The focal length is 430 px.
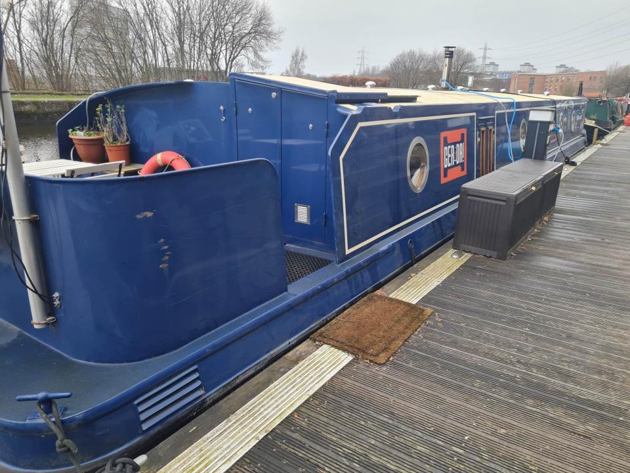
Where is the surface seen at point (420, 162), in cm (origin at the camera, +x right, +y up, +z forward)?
(121, 85, 499)

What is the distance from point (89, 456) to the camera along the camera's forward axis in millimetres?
2152

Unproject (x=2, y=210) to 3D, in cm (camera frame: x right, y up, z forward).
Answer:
(-178, 15, 248)

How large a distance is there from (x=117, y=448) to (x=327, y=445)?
3.61 ft

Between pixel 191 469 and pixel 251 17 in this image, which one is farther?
pixel 251 17

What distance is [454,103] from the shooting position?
555 centimetres

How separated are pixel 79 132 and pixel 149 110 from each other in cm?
88

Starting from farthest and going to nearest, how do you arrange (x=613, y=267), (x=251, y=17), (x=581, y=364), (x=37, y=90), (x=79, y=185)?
(x=251, y=17) > (x=37, y=90) > (x=613, y=267) > (x=581, y=364) > (x=79, y=185)

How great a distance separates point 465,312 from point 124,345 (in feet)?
9.49

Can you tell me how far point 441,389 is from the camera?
9.59ft

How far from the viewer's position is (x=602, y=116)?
19109 mm

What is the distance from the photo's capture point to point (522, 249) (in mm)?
5543

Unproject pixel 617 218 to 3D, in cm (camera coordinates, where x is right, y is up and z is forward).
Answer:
(493, 29, 709)

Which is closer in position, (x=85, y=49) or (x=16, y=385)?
(x=16, y=385)

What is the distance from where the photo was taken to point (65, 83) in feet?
80.7

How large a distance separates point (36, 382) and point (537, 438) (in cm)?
283

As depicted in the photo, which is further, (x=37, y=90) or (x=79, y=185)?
(x=37, y=90)

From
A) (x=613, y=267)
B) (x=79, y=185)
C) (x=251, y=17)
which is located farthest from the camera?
(x=251, y=17)

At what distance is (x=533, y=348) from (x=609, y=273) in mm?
2245

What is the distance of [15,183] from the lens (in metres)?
2.15

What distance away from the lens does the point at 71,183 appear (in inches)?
83.9

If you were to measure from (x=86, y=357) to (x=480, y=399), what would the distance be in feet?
7.99

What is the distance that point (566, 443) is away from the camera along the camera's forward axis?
249 centimetres
